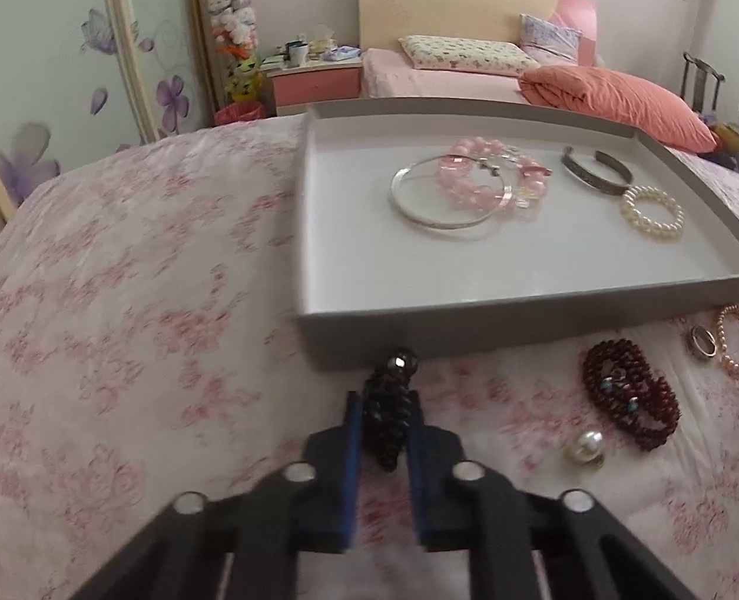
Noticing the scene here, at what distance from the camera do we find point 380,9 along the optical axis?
4.832 feet

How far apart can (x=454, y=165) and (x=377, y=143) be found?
6.9cm

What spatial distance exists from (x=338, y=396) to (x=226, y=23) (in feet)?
6.589

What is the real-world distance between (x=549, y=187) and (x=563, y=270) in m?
0.085

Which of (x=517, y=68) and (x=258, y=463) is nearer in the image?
(x=258, y=463)

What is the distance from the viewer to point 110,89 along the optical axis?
846mm

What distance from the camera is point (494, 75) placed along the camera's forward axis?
138.1cm

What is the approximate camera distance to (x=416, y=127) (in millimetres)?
259

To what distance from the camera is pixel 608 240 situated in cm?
18.7

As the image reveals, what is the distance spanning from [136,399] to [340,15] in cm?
214.3

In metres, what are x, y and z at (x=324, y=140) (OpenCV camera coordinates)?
(-0.035, -0.121, 0.256)

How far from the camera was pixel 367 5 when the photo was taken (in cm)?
145.4

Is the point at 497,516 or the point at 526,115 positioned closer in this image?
the point at 497,516

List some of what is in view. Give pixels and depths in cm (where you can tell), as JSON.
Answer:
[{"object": "black bead bracelet", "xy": [386, 426]}, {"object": "grey tray", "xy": [501, 325], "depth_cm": 12.5}, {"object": "silver bangle", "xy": [442, 207]}, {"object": "dark red bead bracelet", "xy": [632, 402]}, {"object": "white pearl earring", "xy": [583, 447], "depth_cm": 10.6}, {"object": "pink bead bracelet", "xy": [471, 178]}]

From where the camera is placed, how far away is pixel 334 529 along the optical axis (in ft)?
0.204

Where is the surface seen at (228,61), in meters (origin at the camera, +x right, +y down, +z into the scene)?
(-0.766, -1.286, 1.526)

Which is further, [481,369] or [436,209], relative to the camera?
[436,209]

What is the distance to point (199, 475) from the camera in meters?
0.109
